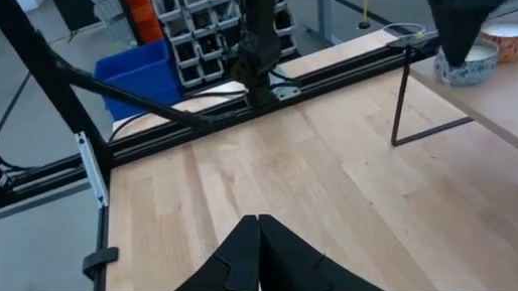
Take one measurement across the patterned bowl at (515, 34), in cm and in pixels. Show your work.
Real span ≈ 5.1 cm
Edges: (511, 20), (513, 60)
Span in the image = √((513 − 511)² + (60 − 20)²) = 40 px
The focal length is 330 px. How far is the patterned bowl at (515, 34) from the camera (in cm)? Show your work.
Depth = focal length × real span ÷ span in the image = 330 × 5.1 ÷ 40 = 42.1 cm
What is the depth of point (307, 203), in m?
0.513
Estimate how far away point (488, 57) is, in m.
0.387
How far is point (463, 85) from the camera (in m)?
0.398
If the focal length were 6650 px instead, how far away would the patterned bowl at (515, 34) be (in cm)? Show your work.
Depth = focal length × real span ÷ span in the image = 6650 × 5.1 ÷ 40 = 847.9 cm
